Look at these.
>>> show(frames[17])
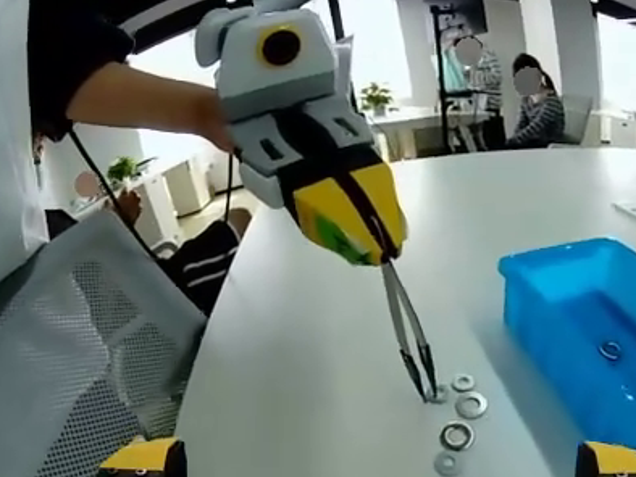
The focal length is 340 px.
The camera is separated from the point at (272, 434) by 18.6 centimetres.
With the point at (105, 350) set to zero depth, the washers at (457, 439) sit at -8.8 centimetres.
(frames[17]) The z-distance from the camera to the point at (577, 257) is 21.1 centimetres.
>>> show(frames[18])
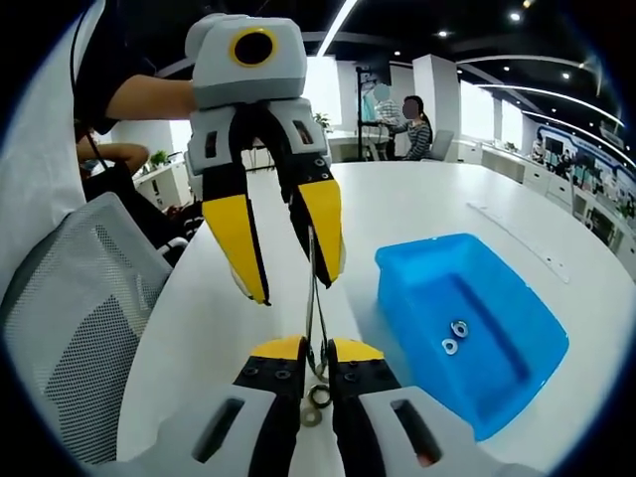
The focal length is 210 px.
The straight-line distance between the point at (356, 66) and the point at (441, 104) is 264.0 centimetres.
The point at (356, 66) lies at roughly 145.6 centimetres from the camera.
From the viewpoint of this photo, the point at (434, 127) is 313.8 centimetres away.
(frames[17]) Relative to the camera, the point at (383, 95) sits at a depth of 304.9 centimetres.
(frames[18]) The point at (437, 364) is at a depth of 9.4 centimetres.
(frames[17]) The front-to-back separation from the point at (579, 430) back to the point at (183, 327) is 19.0 centimetres.
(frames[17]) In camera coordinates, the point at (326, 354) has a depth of 24.5 centimetres.
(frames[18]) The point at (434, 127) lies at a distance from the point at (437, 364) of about 436.2 centimetres.
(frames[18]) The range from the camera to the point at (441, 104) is 286.8 centimetres.
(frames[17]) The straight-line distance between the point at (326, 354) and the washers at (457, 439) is 11.9 centimetres.
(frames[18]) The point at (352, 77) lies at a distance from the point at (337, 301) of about 466.2 centimetres.
